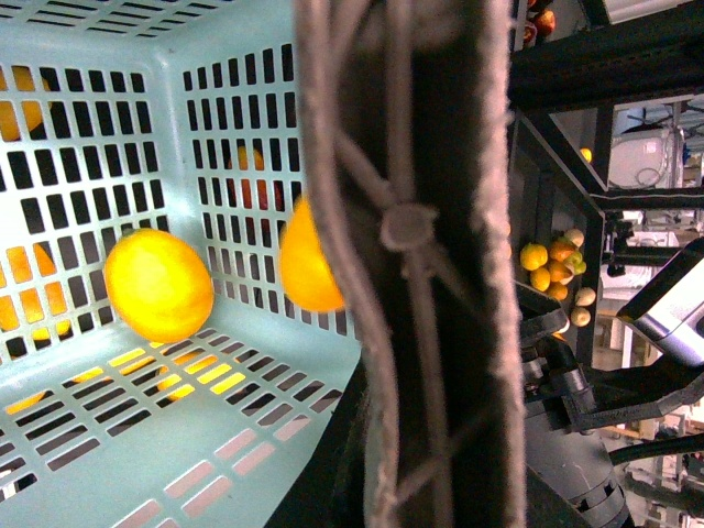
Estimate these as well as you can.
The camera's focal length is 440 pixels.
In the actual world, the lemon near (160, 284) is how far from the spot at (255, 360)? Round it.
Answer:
~3 inches.
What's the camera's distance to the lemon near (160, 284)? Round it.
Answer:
~11 inches.
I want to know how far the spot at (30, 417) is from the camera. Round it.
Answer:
~10 inches.
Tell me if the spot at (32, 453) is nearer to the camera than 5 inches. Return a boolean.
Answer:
False
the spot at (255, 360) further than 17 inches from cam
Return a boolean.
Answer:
False
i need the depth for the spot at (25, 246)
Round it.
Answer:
~10 inches.
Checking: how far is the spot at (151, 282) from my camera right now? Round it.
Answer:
~11 inches.
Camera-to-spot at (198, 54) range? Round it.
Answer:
~11 inches.
